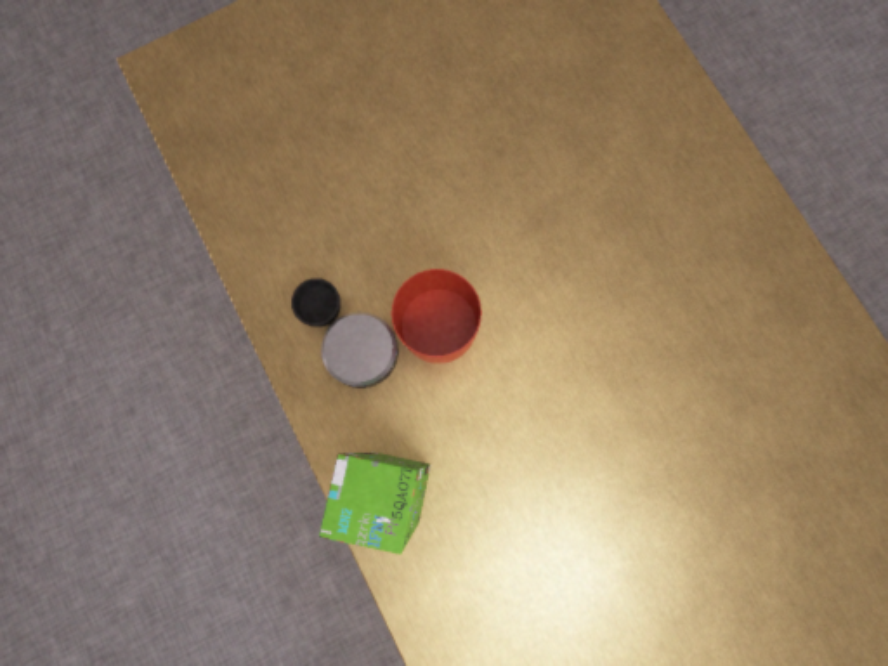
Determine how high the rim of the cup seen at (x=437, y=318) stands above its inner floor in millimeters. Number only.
73

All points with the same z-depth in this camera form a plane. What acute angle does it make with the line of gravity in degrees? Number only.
80

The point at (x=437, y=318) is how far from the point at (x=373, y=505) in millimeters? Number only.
295

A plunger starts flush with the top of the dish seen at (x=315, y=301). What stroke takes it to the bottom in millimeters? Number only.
19

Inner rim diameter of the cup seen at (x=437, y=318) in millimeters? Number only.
93

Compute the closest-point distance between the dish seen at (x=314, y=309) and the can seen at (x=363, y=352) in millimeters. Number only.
6

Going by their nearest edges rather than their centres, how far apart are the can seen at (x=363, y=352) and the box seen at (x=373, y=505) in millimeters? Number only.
73

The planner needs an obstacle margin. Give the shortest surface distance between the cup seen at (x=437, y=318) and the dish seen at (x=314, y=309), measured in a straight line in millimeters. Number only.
70

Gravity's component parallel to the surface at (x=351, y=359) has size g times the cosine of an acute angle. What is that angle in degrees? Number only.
90

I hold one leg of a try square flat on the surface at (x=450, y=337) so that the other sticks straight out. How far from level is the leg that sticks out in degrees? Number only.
90

